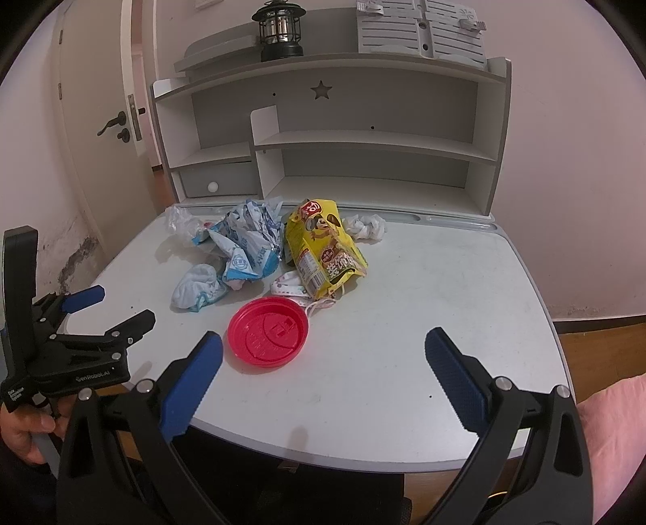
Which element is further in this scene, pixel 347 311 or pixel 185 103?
pixel 185 103

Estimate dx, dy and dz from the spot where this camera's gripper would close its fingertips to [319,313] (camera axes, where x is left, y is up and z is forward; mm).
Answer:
(7, -18, 151)

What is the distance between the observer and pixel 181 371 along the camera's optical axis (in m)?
0.07

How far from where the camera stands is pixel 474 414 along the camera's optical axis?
2.40 inches

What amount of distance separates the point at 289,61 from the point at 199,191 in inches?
15.03

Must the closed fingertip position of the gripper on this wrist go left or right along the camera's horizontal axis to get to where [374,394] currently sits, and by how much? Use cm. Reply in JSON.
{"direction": "right", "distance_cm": 4.4}

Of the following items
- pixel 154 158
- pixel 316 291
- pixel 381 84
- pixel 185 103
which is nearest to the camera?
pixel 316 291

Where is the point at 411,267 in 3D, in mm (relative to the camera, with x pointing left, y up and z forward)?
(-120, -2, 331)

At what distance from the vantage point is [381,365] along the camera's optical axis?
225 millimetres

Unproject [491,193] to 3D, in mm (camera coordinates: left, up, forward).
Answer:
(-338, 148, 404)

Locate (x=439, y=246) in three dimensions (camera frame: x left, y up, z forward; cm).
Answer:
(-18.3, 3.1, 36.5)

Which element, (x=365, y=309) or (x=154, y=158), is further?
(x=154, y=158)

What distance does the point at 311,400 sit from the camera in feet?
0.66

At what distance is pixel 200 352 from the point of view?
84mm

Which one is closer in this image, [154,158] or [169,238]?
[169,238]

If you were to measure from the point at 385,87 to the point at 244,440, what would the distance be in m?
0.65

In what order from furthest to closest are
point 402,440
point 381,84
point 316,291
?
1. point 381,84
2. point 316,291
3. point 402,440

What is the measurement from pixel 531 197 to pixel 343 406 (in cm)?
75.7

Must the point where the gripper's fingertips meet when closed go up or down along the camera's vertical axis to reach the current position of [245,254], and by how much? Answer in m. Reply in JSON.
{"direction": "up", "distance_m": 0.052}

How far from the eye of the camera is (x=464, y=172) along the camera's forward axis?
51.7 centimetres

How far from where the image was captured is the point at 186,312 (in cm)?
28.5

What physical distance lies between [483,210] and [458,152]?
14.3 cm

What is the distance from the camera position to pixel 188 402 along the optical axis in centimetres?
6.9

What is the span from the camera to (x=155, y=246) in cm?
41.4

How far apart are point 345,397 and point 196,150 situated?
2.311 feet

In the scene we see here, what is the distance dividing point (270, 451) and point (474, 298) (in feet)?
0.95

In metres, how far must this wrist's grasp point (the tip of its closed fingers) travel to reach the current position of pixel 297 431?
0.12
